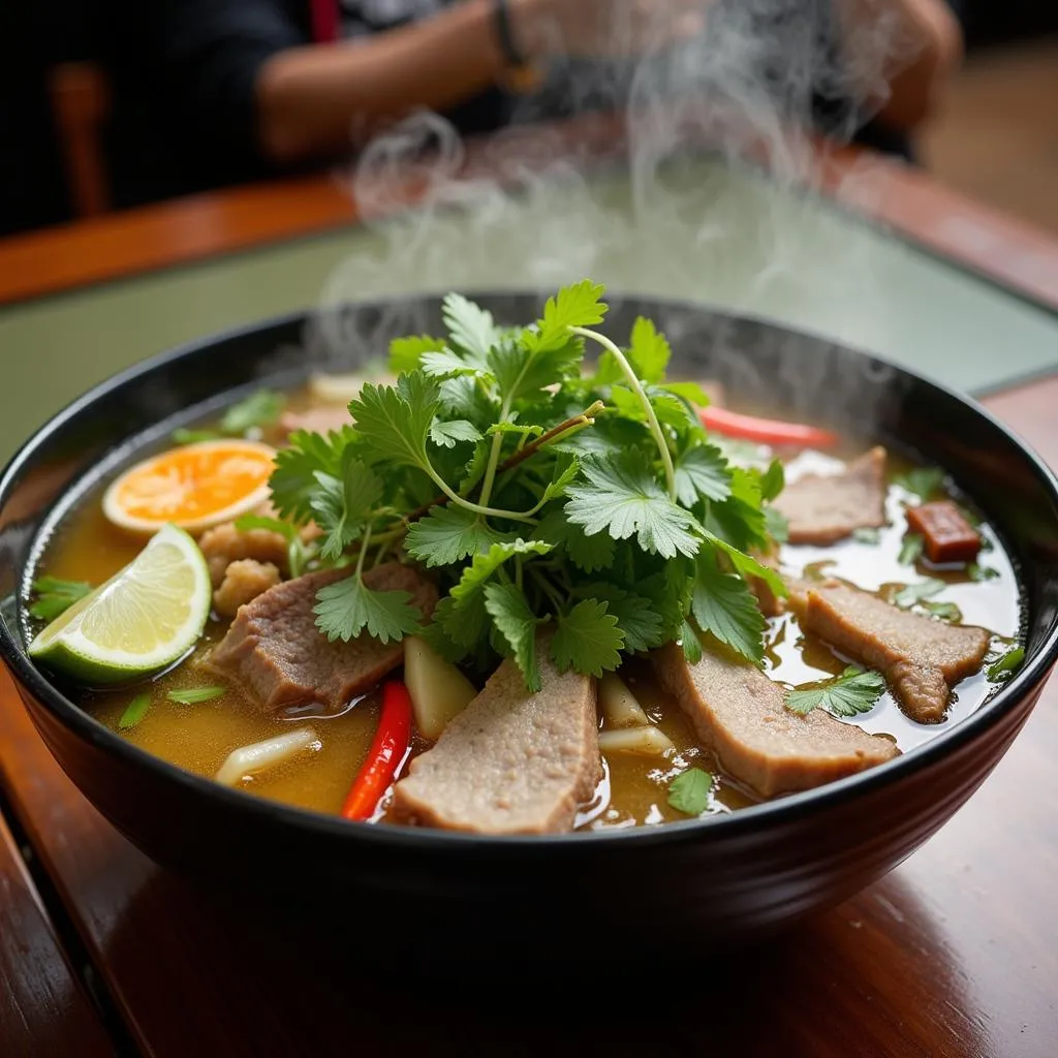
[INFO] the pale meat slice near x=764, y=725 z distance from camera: 0.41 m
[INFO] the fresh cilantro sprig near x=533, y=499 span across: 0.11 m
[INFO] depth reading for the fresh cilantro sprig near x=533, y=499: 0.43 m
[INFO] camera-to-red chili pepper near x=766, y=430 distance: 0.54 m
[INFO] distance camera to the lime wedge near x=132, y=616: 0.44 m
